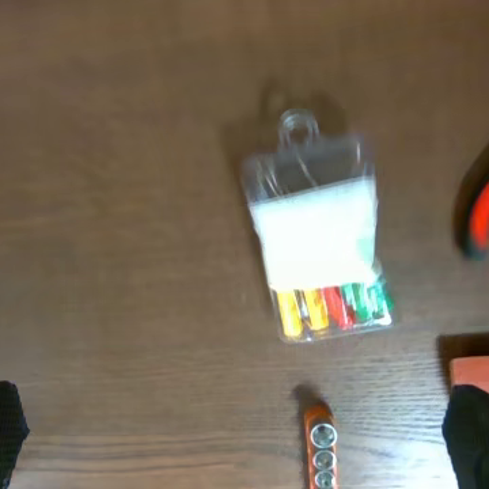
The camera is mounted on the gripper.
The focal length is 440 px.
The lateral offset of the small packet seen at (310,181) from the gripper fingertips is 4.2 centimeters to the right.
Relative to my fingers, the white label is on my right.
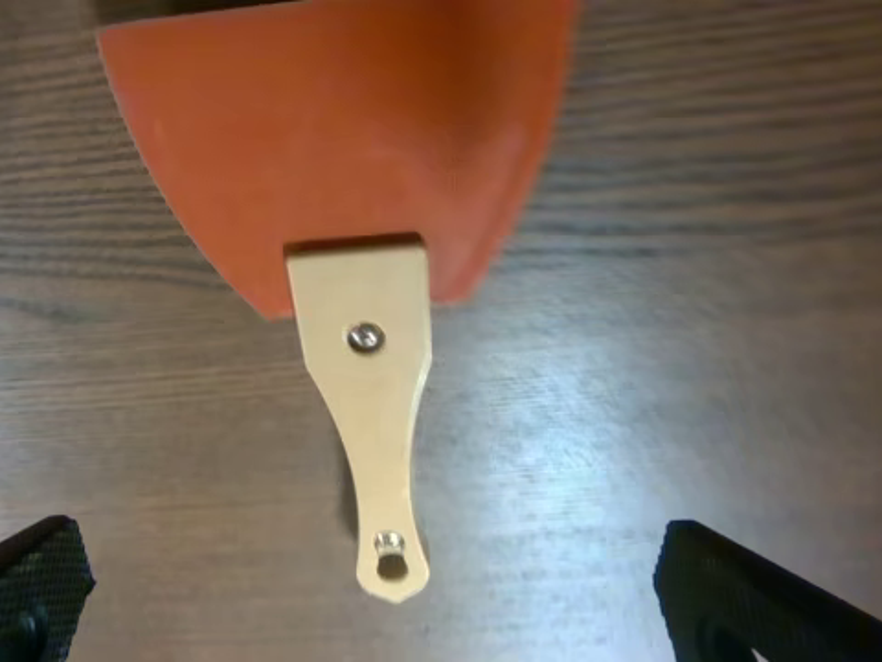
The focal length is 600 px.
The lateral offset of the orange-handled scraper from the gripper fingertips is 0.6 centimeters to the left.
